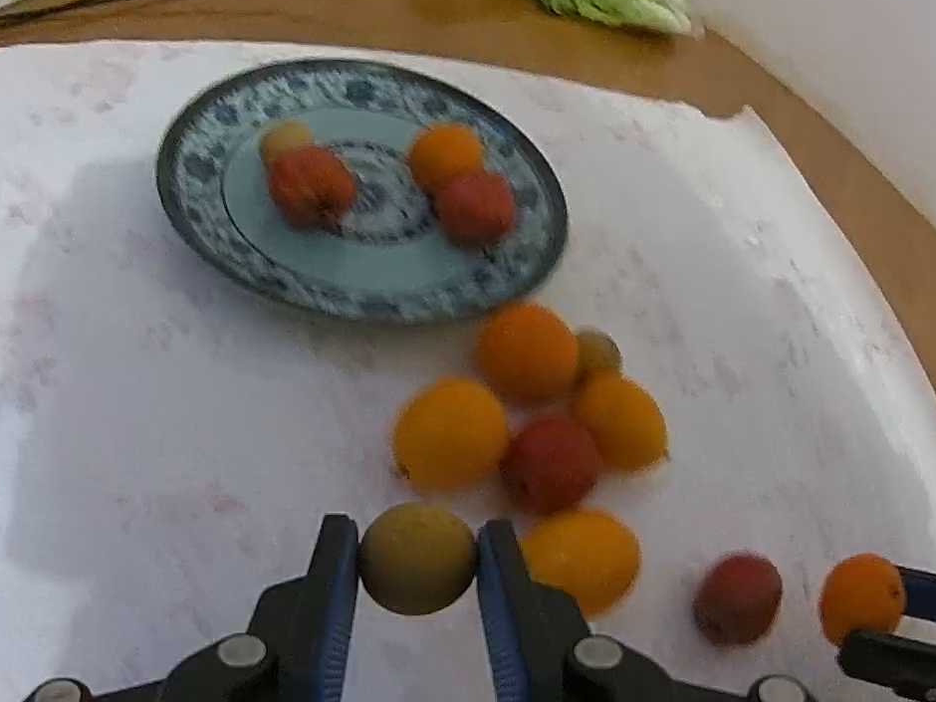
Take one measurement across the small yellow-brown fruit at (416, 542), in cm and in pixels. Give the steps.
Actual span ≈ 2.2 cm
Edges: (414, 502), (420, 614)
Apparent span = √((420 − 414)² + (614 − 502)²) = 112 px
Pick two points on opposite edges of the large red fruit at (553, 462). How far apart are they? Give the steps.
Actual span ≈ 3.1 cm
Edges: (504, 483), (595, 445)
Apparent span = √((595 − 504)² + (483 − 445)²) = 99 px
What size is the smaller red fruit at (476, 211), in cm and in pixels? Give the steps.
Actual span ≈ 3.0 cm
Edges: (464, 174), (488, 244)
Apparent span = √((488 − 464)² + (244 − 174)²) = 74 px
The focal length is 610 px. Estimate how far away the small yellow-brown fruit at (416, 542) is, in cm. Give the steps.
Distance from the camera = focal length × actual span / apparent span = 610 × 2.2 / 112 = 12.0 cm
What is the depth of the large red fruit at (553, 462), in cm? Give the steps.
Distance from the camera = focal length × actual span / apparent span = 610 × 3.1 / 99 = 19.1 cm
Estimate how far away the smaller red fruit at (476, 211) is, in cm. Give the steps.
Distance from the camera = focal length × actual span / apparent span = 610 × 3.0 / 74 = 24.7 cm
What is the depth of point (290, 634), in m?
0.084
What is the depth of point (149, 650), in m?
0.146
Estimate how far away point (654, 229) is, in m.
0.301
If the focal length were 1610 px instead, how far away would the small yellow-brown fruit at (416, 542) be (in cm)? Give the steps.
Distance from the camera = focal length × actual span / apparent span = 1610 × 2.2 / 112 = 31.6 cm
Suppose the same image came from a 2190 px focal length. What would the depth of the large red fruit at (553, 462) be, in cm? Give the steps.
Distance from the camera = focal length × actual span / apparent span = 2190 × 3.1 / 99 = 68.6 cm
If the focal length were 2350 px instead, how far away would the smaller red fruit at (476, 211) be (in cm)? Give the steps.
Distance from the camera = focal length × actual span / apparent span = 2350 × 3.0 / 74 = 95.3 cm
